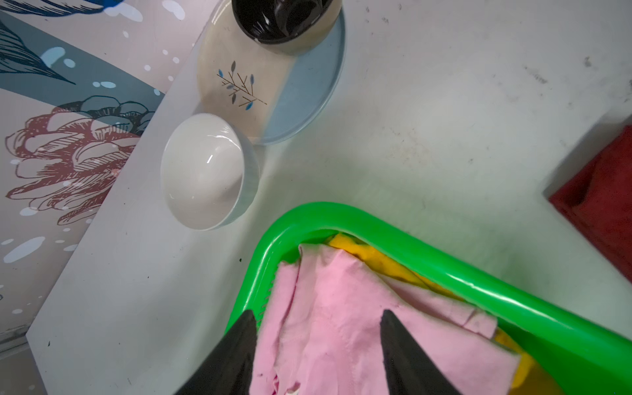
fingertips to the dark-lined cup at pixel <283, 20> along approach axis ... 23.8 centimeters
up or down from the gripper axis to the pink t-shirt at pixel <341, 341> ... down
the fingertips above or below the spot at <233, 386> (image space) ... above
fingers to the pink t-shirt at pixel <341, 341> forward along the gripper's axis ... 6.3 centimeters
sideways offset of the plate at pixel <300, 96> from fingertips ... 2.2 centimeters to the left
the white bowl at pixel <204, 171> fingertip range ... 26.0 centimeters
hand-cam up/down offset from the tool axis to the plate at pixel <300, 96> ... 6.9 centimeters up
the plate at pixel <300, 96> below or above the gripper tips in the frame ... above
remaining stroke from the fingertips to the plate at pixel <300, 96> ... 22.5 centimeters
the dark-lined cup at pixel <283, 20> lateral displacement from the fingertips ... 3.9 centimeters to the left
